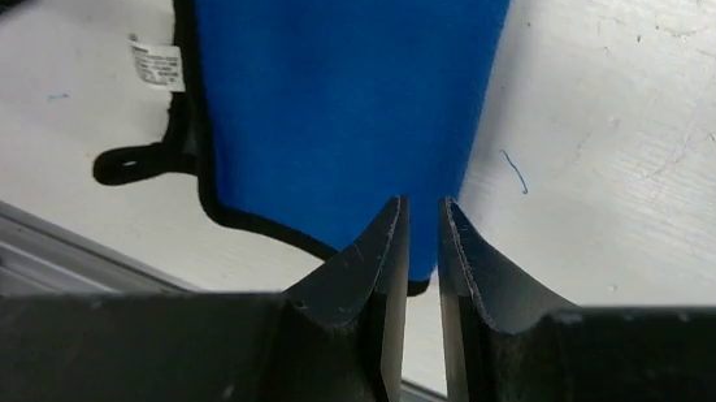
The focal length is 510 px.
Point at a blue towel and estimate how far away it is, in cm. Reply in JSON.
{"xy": [335, 37], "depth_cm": 22.3}
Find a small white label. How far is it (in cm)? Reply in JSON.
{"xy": [157, 61], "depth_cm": 23.3}
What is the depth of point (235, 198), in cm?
25.6
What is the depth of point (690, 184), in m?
0.224
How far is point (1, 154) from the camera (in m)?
0.309
